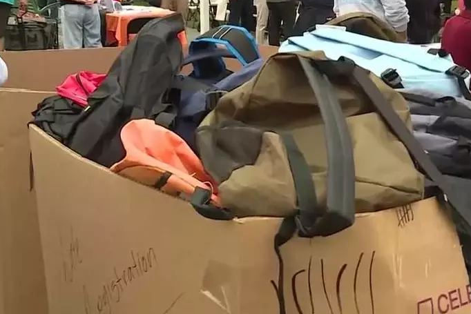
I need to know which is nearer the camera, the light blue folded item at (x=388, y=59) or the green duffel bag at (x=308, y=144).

green duffel bag

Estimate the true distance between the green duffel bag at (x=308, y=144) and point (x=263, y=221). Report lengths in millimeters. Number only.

190

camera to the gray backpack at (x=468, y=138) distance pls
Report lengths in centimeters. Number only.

236.1

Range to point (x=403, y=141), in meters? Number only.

2.144

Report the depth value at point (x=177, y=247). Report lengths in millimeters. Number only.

2102

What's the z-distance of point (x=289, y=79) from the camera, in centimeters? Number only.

222.6

